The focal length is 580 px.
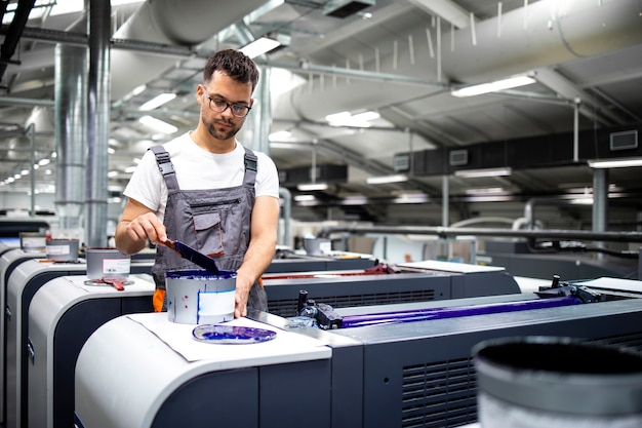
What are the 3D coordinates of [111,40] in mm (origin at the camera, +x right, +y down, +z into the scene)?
(-1601, -1323, 4434)

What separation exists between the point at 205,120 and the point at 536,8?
151 inches

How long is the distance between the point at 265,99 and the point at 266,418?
4.80 m

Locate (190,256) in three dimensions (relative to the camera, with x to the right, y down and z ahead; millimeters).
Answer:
(-276, 89, 1226)

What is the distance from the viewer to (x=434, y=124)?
1051 centimetres

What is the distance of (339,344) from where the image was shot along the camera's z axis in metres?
1.04

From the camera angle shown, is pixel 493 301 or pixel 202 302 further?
pixel 493 301

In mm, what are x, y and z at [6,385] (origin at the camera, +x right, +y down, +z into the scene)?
(-1415, 771, 2615)

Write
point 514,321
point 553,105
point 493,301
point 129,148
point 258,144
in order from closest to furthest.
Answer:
point 514,321
point 493,301
point 258,144
point 553,105
point 129,148

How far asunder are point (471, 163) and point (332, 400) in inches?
361

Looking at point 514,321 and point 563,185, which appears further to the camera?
point 563,185

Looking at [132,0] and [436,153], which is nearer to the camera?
[132,0]

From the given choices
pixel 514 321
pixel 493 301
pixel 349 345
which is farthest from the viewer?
pixel 493 301

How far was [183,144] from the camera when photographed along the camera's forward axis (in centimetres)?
160

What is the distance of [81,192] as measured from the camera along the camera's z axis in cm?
594

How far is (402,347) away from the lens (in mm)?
1112

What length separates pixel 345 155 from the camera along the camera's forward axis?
13.0 metres

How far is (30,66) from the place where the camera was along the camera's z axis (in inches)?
272

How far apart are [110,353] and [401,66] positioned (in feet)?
18.7

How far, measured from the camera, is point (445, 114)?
9688 millimetres

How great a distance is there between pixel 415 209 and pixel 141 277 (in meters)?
13.6

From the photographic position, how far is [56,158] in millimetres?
5957

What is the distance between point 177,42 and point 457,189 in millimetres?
9753
